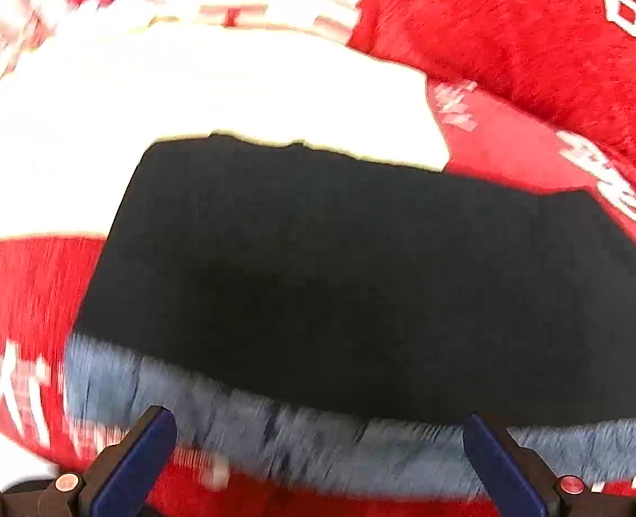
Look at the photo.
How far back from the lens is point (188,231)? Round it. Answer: 0.18 m
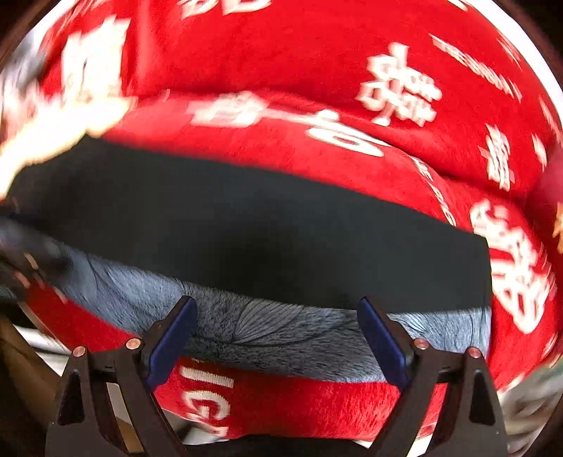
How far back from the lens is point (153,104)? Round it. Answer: 0.40 m
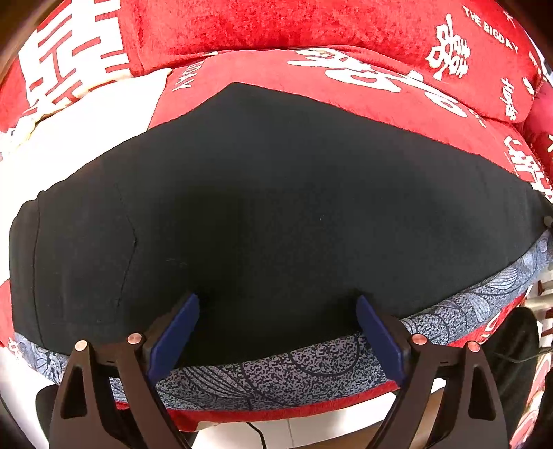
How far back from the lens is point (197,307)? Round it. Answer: 0.10 m
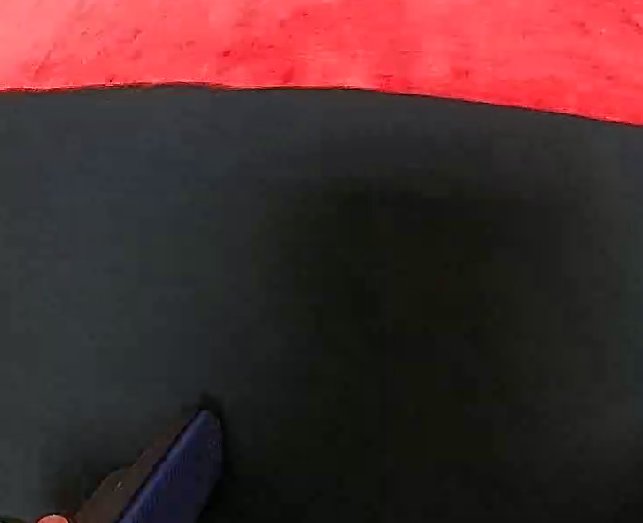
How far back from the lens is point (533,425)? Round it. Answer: 0.11 m
